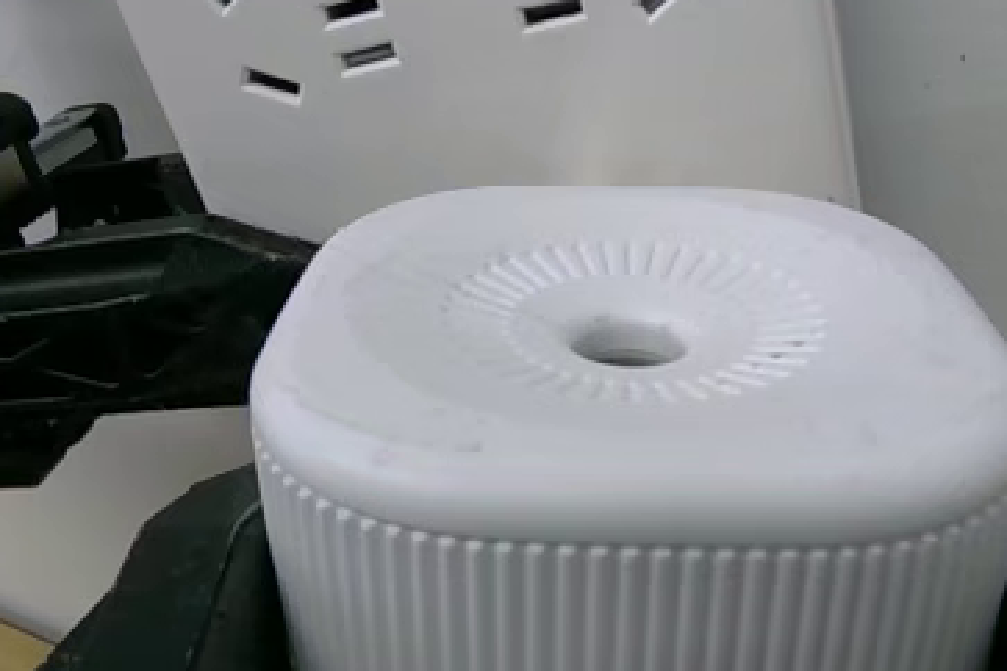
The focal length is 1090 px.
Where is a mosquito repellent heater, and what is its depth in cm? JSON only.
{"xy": [639, 530], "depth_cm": 6.4}
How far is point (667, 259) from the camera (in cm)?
10.0
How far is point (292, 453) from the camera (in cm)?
7.0
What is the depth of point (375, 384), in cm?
7.3
